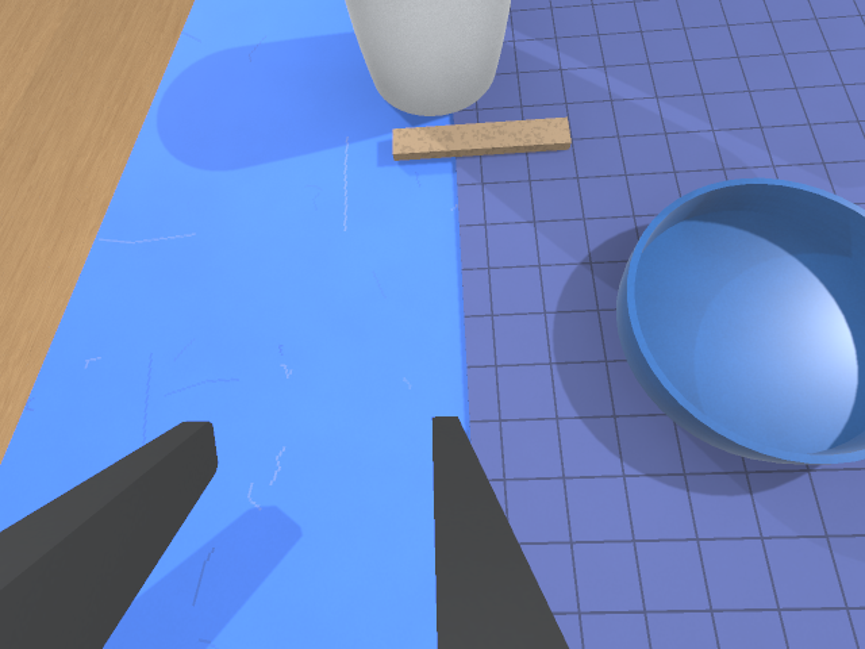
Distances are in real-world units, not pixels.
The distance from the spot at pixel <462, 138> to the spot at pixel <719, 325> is 108 mm.
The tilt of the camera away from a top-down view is 20°.
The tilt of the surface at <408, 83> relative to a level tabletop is 84°.
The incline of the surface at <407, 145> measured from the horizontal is 1°.
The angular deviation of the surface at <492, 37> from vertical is 5°.
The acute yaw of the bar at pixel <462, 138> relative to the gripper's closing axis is 1°.
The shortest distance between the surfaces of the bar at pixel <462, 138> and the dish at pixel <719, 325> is 43 mm.
